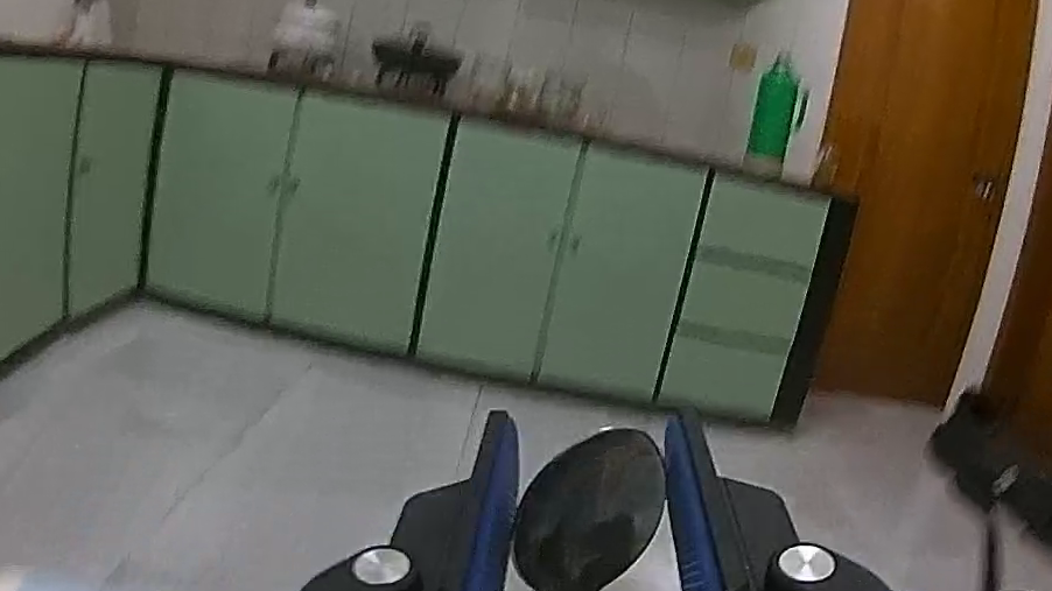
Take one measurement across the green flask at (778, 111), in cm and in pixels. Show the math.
Physical size ≈ 33.4 cm
Edge pixels: (768, 165), (789, 57)
Size in pixels = √((789 - 768)² + (165 - 57)²) = 110 px
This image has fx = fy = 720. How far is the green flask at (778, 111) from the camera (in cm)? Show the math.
Depth = focal length · physical size / size in pixels = 720 · 33.4 / 110 = 218.6 cm
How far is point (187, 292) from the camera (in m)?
2.000
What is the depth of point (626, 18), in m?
2.446
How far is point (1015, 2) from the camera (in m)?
2.490
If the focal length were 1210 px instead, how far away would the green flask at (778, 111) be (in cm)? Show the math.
Depth = focal length · physical size / size in pixels = 1210 · 33.4 / 110 = 367.4 cm
